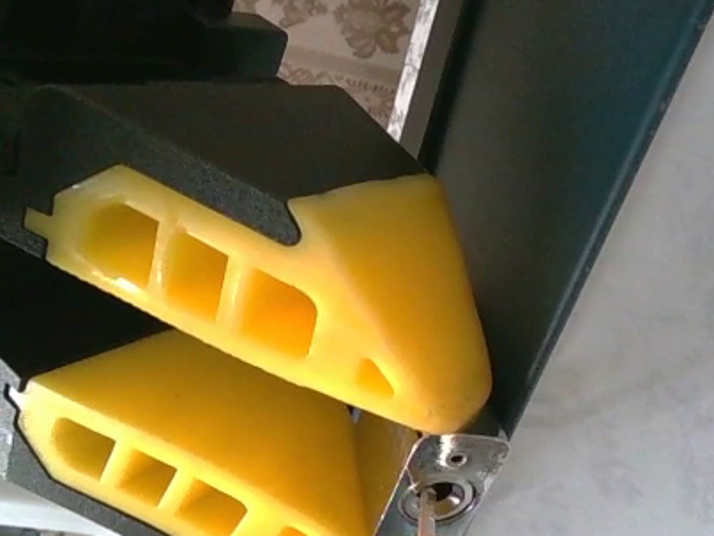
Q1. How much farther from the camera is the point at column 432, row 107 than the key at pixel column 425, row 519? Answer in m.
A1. 0.027 m

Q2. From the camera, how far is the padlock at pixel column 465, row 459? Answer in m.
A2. 0.099 m

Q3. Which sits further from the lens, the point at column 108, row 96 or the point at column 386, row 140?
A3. the point at column 386, row 140

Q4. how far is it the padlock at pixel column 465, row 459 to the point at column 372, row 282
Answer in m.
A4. 0.032 m

